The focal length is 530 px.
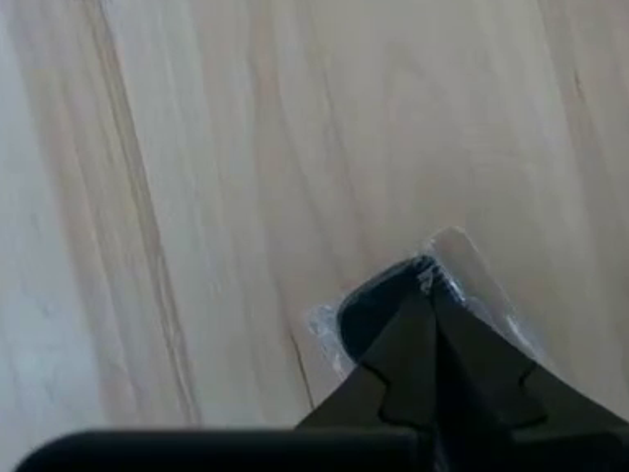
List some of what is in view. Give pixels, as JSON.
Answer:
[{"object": "clear packet", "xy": [477, 292]}]

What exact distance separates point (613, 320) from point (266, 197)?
0.08 meters

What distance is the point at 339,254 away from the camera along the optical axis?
117 millimetres

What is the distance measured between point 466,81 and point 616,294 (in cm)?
5.4

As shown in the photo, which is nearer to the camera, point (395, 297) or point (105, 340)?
point (395, 297)

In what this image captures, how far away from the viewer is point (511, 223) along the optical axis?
4.19 inches

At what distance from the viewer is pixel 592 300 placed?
103 mm

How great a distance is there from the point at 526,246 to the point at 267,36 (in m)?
0.07

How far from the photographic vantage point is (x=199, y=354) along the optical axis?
4.99 inches

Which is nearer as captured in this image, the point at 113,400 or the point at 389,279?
the point at 389,279

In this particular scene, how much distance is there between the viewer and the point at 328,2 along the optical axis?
11.5 centimetres

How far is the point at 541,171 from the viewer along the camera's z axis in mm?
104

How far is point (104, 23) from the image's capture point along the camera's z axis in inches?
5.10

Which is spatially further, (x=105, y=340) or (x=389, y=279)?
(x=105, y=340)

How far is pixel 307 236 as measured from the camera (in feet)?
0.39

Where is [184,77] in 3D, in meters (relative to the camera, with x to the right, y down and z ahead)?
(-0.029, -0.036, 0.125)

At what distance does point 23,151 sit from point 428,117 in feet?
0.32

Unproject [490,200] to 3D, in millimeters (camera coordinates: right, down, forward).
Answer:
(37, -7, 107)
